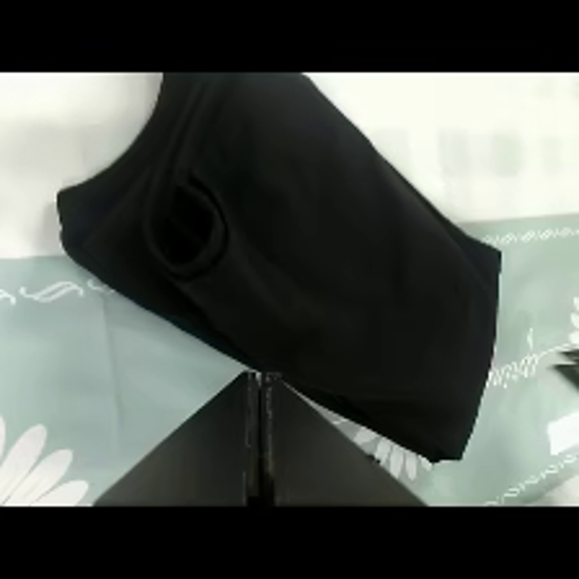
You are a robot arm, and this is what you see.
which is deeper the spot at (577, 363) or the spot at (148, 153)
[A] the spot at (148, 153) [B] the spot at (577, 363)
B
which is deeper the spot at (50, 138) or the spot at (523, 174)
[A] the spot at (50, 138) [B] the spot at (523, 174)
B
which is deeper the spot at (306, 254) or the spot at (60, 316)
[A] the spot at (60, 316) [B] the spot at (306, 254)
B
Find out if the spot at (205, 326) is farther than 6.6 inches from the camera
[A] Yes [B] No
A
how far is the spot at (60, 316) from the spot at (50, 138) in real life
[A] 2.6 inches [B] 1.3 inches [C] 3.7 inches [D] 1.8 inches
C
